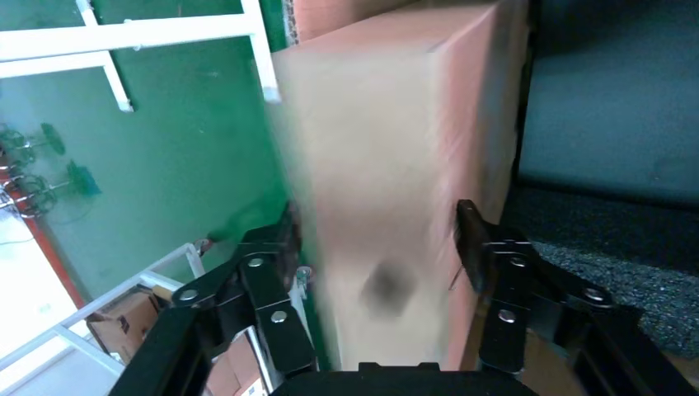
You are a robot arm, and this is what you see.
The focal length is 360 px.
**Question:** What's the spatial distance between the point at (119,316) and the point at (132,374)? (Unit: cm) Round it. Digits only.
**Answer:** 204

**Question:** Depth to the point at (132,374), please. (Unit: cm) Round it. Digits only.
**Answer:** 8

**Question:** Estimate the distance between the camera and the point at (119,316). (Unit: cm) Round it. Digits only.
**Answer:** 173

